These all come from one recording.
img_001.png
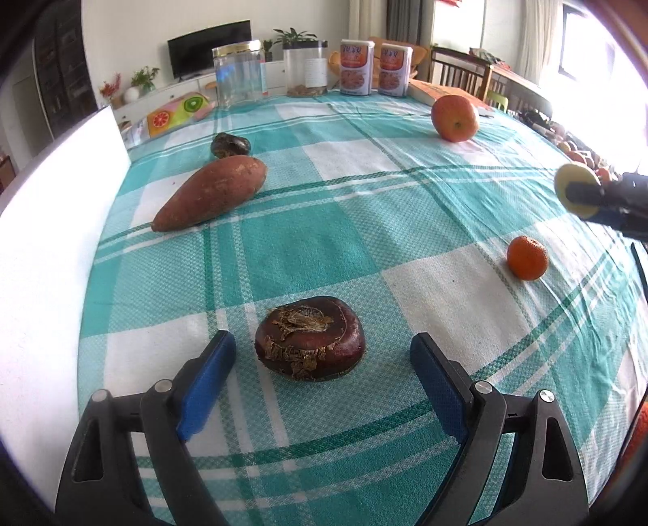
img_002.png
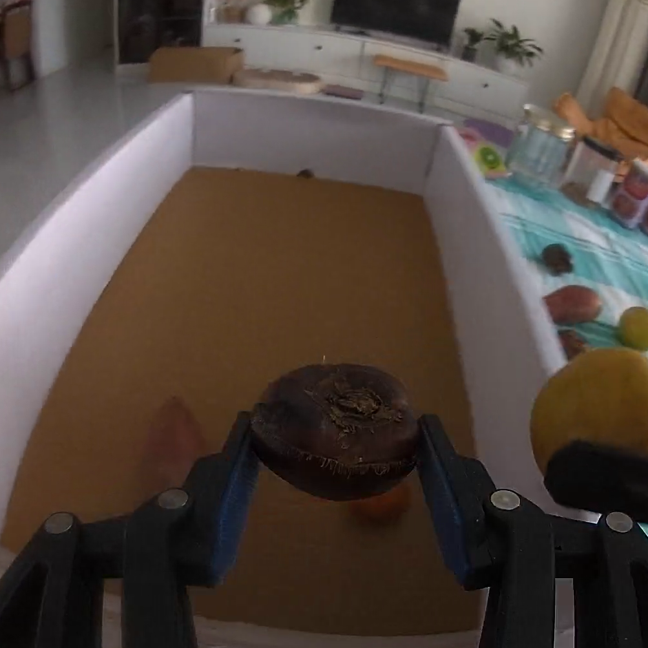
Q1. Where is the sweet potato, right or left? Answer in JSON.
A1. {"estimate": "right"}

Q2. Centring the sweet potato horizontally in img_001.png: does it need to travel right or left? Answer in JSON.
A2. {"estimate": "right"}

